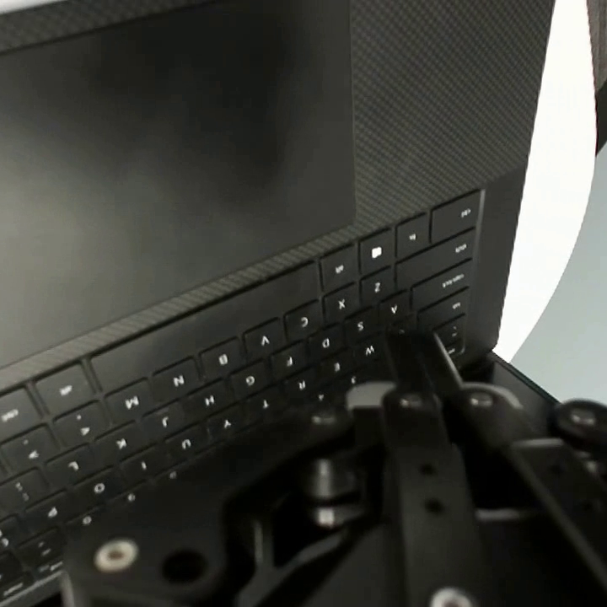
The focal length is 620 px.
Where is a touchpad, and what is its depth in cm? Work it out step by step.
Location: (63, 175)
Edges: (60, 40), (127, 314)
Size in the image = √((127 − 60)² + (314 − 40)²) = 282 px
Real size ≈ 8.8 cm
Depth = focal length × real size / size in the image = 620 × 8.8 / 282 = 19.3 cm
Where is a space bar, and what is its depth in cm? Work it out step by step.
Location: (217, 323)
Edges: (97, 376), (317, 278)
Size in the image = √((317 − 97)² + (376 − 278)²) = 241 px
Real size ≈ 9.2 cm
Depth = focal length × real size / size in the image = 620 × 9.2 / 241 = 23.7 cm
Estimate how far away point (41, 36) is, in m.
0.155
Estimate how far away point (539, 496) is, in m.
0.092
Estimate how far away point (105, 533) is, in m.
0.090
